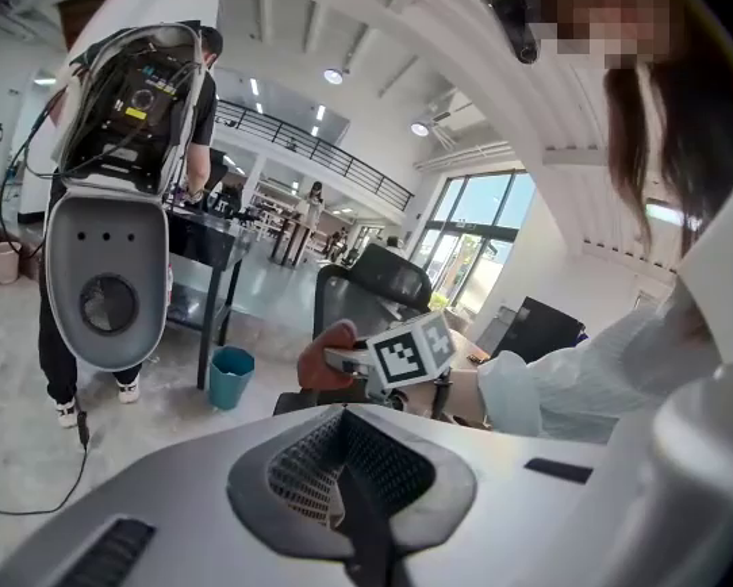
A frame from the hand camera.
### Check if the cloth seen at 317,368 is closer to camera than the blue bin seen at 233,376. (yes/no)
yes

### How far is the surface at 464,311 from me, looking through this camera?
approx. 4.53 metres

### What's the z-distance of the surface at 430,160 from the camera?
approx. 5.97 metres

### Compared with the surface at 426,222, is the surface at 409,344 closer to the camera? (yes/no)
yes

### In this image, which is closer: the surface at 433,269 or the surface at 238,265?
the surface at 238,265

